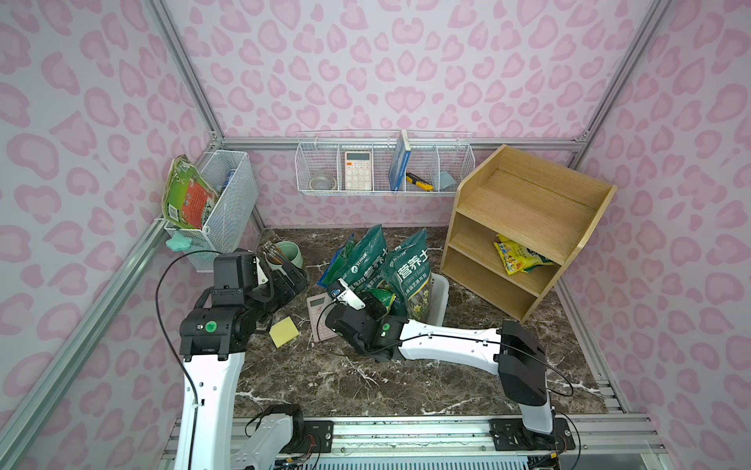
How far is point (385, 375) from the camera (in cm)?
85.3
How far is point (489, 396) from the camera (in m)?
0.812
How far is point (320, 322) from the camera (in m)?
0.937
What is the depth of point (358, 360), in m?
0.881
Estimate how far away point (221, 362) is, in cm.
39.0
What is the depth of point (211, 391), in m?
0.380
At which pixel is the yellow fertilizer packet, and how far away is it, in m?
(516, 258), 0.864 m
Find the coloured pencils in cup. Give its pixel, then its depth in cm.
(276, 254), 93.3 cm
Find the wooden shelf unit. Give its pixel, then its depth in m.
(519, 221), 0.795 m
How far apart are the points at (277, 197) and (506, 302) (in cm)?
93.6
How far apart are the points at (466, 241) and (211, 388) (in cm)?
78.1
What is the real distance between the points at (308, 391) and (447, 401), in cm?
39.0
